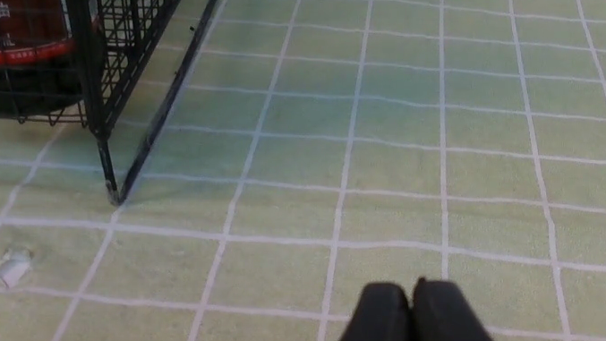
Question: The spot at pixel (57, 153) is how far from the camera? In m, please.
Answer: roughly 0.411 m

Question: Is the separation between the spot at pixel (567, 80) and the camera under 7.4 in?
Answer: no

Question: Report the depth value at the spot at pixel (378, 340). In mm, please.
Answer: roughly 96 mm

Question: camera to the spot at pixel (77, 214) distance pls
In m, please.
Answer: roughly 0.375 m

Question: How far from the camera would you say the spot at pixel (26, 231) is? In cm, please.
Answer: roughly 36.7 cm

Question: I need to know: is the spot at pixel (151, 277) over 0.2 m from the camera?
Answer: yes

